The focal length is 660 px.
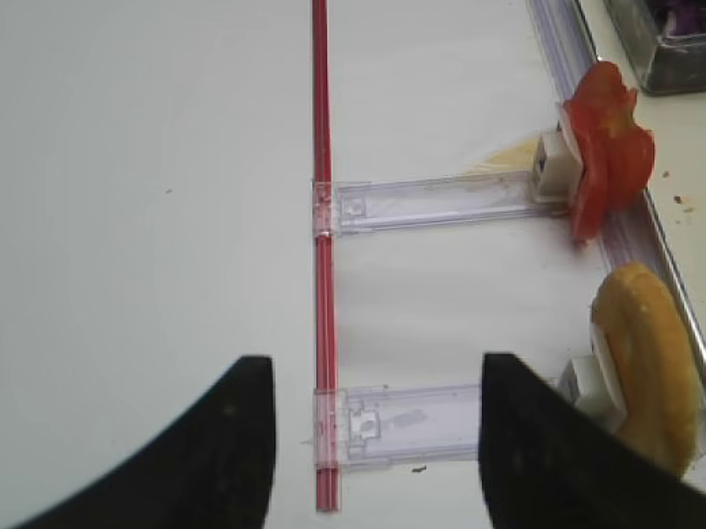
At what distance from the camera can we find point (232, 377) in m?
0.107

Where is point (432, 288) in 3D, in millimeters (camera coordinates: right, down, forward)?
(45, 13, 372)

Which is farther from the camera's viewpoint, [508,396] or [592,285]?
[592,285]

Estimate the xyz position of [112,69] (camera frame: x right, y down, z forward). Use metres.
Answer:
(-0.178, -0.145, 0.498)

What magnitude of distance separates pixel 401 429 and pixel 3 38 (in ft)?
1.453

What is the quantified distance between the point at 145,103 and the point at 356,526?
0.323m

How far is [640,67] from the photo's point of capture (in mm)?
434

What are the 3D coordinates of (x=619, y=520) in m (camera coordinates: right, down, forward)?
(0.026, 0.025, 0.066)

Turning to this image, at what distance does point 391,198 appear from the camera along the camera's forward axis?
409mm

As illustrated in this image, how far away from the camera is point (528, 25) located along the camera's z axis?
481mm

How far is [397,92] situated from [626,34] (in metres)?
0.161

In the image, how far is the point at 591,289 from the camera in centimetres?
36.2

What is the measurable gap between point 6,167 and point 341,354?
27.2 cm

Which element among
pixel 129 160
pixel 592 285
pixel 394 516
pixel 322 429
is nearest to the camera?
pixel 394 516

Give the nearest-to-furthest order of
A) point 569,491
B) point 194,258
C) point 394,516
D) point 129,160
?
point 569,491, point 394,516, point 194,258, point 129,160

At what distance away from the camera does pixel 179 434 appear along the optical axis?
8.9 centimetres

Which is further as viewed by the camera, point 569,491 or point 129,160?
point 129,160

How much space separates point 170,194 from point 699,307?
1.040 feet

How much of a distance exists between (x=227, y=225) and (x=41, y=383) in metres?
0.133

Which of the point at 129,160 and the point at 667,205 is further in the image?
the point at 129,160

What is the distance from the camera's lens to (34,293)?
398 millimetres

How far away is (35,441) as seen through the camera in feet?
1.148

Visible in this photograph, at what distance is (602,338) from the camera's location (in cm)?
29.4
